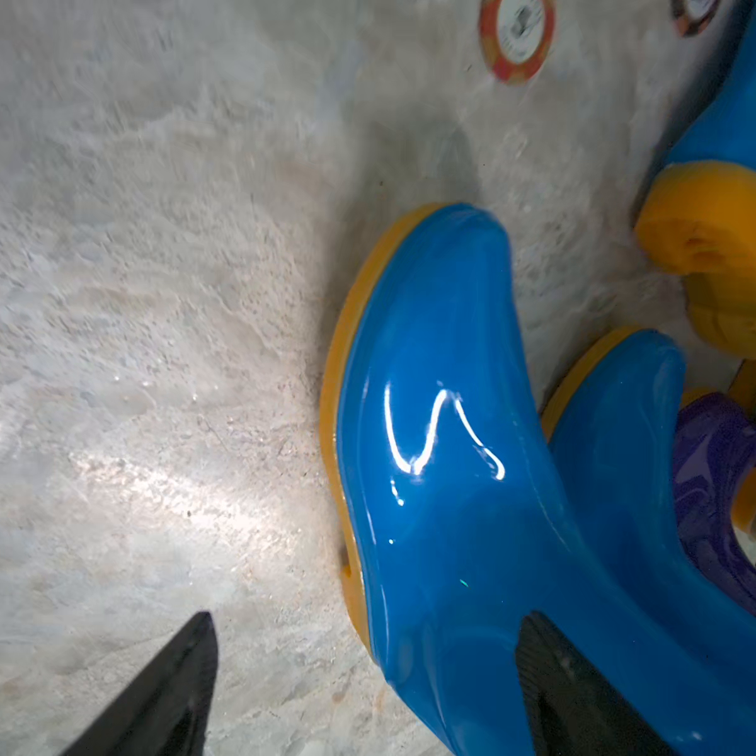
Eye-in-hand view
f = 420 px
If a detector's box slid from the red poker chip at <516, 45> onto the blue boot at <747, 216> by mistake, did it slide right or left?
right

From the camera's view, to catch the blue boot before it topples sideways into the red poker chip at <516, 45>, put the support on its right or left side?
left

